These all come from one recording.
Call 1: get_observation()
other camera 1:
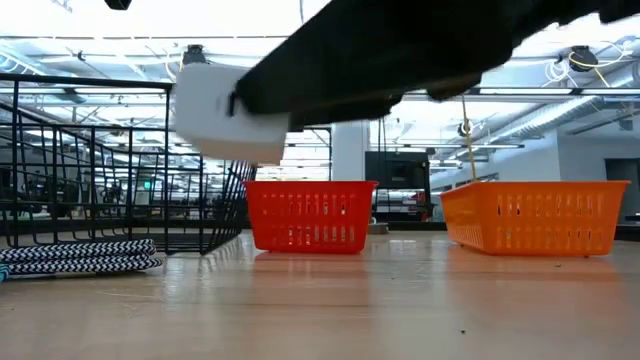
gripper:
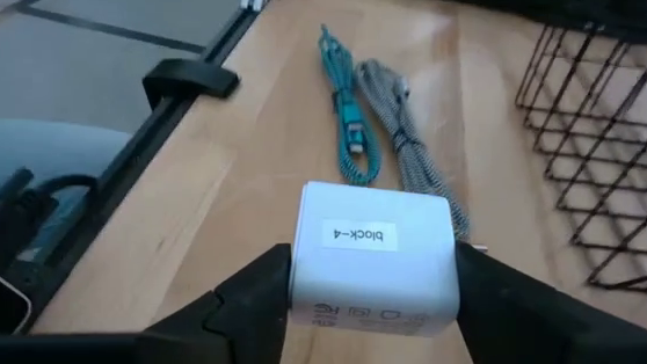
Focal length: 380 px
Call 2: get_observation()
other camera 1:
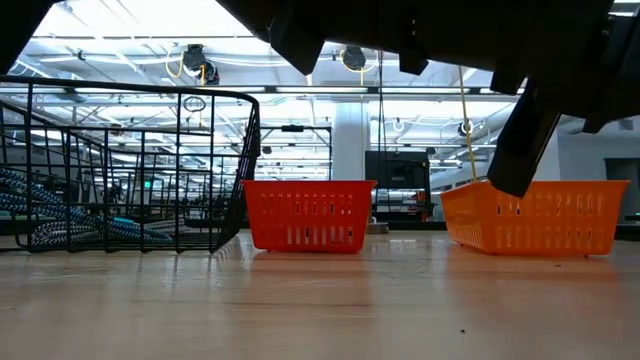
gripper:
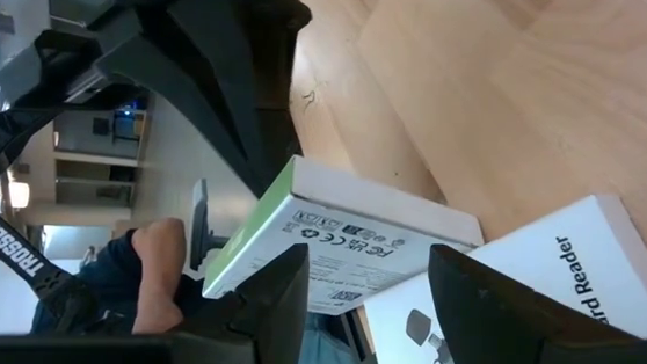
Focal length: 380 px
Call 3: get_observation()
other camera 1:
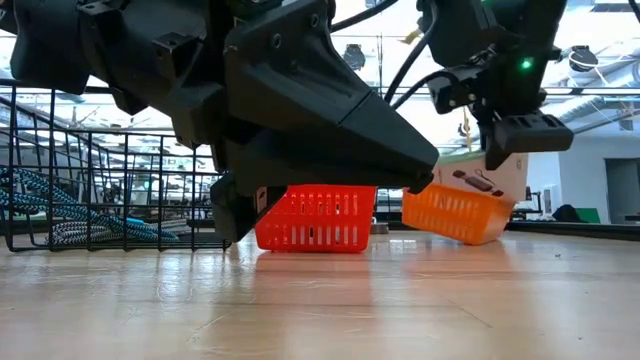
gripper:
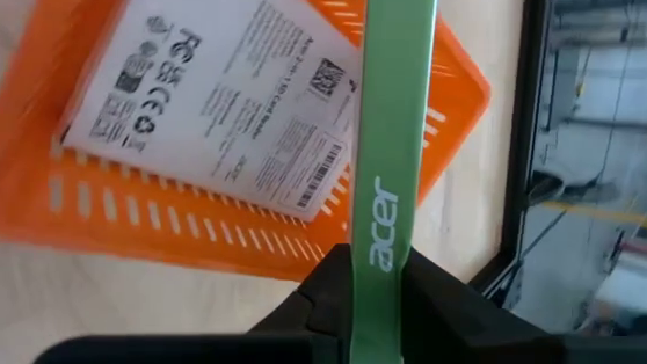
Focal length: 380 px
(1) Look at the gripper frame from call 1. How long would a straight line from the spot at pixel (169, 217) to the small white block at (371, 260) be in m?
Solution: Best guess: 0.13 meters.
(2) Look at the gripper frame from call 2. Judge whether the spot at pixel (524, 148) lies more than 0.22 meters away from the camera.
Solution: No
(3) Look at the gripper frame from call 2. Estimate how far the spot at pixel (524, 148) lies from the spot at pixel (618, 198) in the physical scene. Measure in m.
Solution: They're about 0.04 meters apart.
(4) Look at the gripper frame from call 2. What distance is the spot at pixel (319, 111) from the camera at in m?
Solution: I'd estimate 0.28 meters.
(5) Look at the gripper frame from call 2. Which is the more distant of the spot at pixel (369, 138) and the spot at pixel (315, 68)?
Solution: The spot at pixel (315, 68) sits farther back.
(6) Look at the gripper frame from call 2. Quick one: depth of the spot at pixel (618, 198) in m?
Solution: Roughly 0.11 meters.
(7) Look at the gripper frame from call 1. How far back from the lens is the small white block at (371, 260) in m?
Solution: Depth: 0.09 meters.
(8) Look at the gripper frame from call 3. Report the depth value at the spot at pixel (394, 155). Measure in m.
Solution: I'd say 0.08 meters.
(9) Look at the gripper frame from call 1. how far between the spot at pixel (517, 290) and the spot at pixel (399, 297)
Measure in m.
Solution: I'd say 0.03 meters.
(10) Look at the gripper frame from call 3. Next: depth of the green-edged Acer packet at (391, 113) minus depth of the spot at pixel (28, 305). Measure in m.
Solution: Looks like -0.06 meters.
